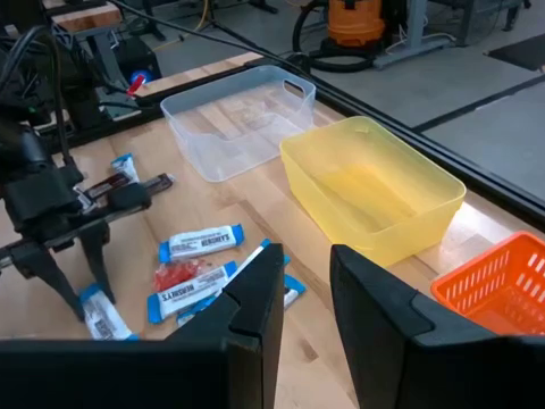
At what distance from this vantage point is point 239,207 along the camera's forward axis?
1.505ft

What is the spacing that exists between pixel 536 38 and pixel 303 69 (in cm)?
303.0

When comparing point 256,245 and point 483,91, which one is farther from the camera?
point 483,91

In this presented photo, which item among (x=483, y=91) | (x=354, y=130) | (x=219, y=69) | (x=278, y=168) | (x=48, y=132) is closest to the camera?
(x=354, y=130)

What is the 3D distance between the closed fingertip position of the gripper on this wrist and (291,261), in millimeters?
279

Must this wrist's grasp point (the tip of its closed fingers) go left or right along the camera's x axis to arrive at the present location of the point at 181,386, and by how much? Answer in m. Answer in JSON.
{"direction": "left", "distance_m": 0.022}

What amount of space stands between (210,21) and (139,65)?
6.766 feet

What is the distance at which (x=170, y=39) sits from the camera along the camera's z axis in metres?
3.668

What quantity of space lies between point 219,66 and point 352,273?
2.669 ft

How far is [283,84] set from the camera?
1.963 feet

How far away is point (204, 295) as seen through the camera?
35.2 cm

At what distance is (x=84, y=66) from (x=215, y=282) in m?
0.416

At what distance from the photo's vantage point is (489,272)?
11.65 inches

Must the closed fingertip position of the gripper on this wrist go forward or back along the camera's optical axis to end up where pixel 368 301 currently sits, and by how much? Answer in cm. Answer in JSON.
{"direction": "back", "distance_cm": 3.2}

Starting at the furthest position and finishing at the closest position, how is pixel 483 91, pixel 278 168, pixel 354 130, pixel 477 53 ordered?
pixel 477 53 → pixel 483 91 → pixel 278 168 → pixel 354 130

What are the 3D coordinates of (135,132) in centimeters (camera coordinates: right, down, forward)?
(-23.3, -12.3, 63.5)

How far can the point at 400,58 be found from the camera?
8.897 ft

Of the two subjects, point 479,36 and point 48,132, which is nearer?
point 48,132

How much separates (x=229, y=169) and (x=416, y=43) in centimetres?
275.1

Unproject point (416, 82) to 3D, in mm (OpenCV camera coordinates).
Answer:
(982, -834, 2491)

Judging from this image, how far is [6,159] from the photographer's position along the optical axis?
332 millimetres

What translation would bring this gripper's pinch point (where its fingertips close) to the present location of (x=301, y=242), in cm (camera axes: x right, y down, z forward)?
(1.8, 2.3, 29.4)

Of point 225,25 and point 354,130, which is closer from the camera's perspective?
point 354,130

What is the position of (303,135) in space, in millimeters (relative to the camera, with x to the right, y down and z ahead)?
(38, -83, 447)

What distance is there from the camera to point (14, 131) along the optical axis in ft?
1.126

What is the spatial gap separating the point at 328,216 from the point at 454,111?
7.000ft

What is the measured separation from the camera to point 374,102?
2.354 m
